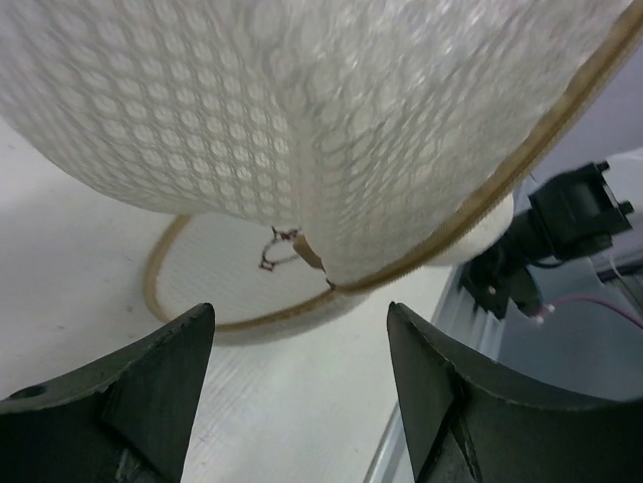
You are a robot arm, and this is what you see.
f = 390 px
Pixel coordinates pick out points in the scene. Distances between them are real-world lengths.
The distance from point (x=500, y=463) to point (x=408, y=336) is 6.0 cm.
Point (x=269, y=458) is at a depth of 23.1 cm.
The straight-line distance between point (x=448, y=317) and point (x=548, y=338) is 19.7 cm.
From the look of it, point (x=448, y=317) is 39.5 cm from the camera.
